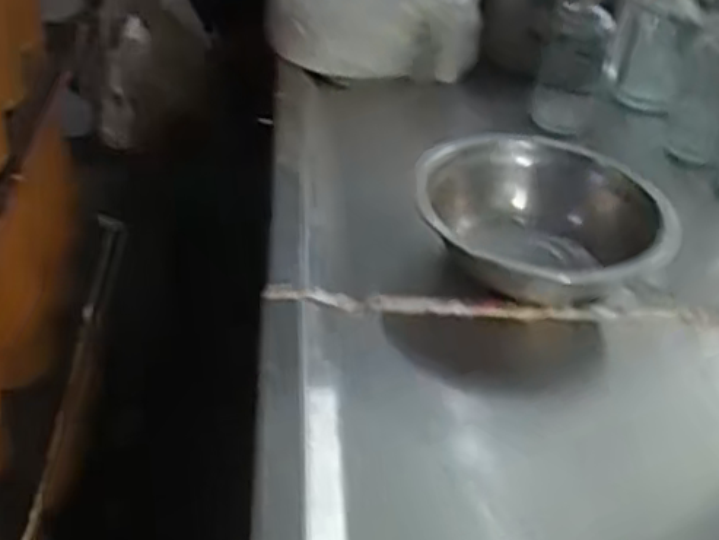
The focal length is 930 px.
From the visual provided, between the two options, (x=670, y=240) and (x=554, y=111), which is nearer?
(x=670, y=240)

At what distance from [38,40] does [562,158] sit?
0.441 metres

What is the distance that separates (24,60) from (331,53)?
299 mm

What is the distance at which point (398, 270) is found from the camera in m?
0.641

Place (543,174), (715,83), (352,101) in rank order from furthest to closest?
1. (352,101)
2. (715,83)
3. (543,174)

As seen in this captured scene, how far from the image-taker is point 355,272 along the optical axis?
2.059 feet

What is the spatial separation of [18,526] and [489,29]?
590 mm

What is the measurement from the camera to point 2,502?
2.127 feet

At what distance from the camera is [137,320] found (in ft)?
2.916

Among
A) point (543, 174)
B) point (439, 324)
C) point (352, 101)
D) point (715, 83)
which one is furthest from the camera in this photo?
point (352, 101)

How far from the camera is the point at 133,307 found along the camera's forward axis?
88.7cm

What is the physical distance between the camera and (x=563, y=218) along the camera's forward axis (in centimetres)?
63.9

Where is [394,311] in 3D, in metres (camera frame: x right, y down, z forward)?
(0.021, 0.025, 0.571)

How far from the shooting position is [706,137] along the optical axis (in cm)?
79.7

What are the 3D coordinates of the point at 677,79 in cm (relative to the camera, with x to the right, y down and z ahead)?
(27.0, -16.2, 79.3)

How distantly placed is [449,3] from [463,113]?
0.329ft

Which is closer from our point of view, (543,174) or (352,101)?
(543,174)

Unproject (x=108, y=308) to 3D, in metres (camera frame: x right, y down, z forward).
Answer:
(-0.237, 0.037, 0.881)

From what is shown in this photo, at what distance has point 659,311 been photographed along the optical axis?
59.0 centimetres

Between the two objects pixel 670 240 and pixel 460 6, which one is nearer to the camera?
pixel 670 240

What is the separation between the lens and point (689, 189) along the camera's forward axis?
31.24 inches

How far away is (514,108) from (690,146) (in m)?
0.155

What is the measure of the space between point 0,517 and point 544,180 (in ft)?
1.452
